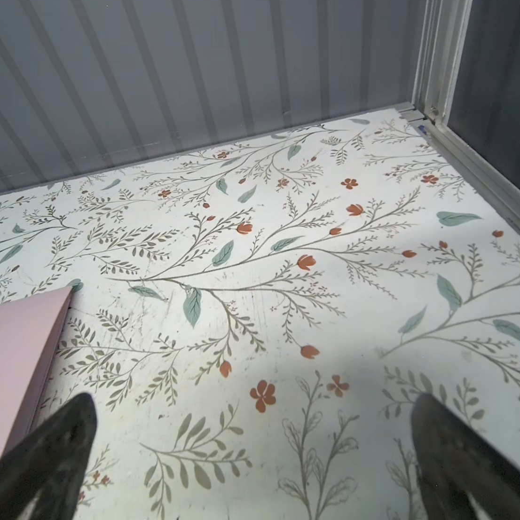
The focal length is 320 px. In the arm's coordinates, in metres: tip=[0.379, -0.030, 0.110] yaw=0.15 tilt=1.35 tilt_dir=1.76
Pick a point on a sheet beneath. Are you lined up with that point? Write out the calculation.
Sheet beneath: pixel (303, 279)
Where the gripper would land if lowered vertically: (285, 503)
Error right in the image ≈ 0.026 m
Error up in the image ≈ 0.131 m
Image right, in the arm's axes = (cos(yaw), sin(yaw)) = (cos(0.15), sin(0.15)) = (0.989, 0.149)
Image up, in the arm's axes = (-sin(yaw), cos(yaw)) = (-0.149, 0.989)
Move = error right · image right + error up · image up = 0.026 · (0.989, 0.149) + 0.131 · (-0.149, 0.989) = (0.006, 0.133) m
New position = tip + move = (0.379, -0.030) + (0.006, 0.133) = (0.385, 0.103) m
Length of the move = √(0.006² + 0.133²) = 0.133 m
Lined up (within 0.02 m)? 0.133 ≥ 0.02, so no
